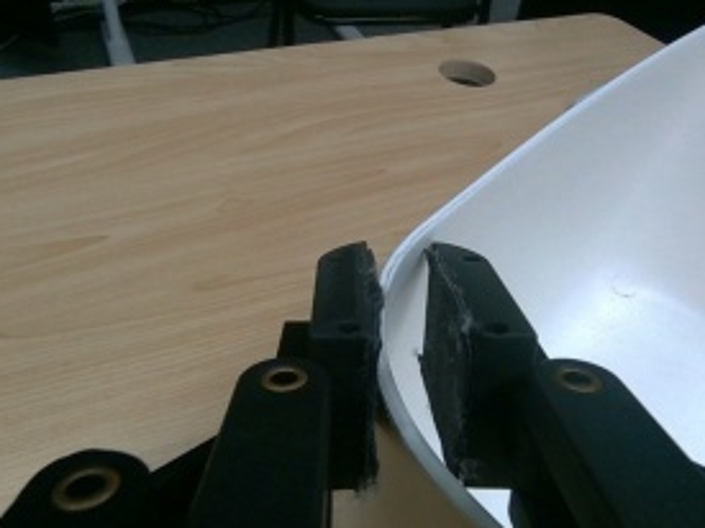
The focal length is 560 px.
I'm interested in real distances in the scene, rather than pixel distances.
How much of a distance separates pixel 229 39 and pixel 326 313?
6.573 ft

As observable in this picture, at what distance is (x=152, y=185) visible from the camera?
33.7cm

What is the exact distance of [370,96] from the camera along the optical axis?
1.450 ft

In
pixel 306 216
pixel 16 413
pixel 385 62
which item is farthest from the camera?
pixel 385 62

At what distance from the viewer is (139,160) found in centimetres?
35.5

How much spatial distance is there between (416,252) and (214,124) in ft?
0.991

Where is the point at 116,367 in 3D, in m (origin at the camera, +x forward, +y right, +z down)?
(0.245, -0.105, 0.046)

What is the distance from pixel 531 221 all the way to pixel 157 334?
6.84 inches

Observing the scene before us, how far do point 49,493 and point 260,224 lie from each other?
270 millimetres

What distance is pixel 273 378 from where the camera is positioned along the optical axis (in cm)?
7.3

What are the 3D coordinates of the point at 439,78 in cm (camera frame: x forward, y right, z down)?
(47.7, 7.4, -15.8)

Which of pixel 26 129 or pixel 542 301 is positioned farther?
pixel 26 129

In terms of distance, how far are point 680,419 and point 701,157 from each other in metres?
0.115

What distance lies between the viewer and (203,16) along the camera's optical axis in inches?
78.83

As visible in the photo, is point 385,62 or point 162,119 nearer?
point 162,119

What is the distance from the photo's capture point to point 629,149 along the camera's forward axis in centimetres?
22.8

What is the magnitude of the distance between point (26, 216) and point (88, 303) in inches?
3.18

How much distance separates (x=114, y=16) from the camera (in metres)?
1.681

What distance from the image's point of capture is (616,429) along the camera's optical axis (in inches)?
2.42

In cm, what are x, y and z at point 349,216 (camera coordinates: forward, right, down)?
(33.4, -0.2, -2.8)

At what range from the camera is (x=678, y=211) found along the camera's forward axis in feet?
0.858

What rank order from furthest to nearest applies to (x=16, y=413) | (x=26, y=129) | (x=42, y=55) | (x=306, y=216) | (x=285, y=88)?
(x=42, y=55) → (x=285, y=88) → (x=26, y=129) → (x=306, y=216) → (x=16, y=413)
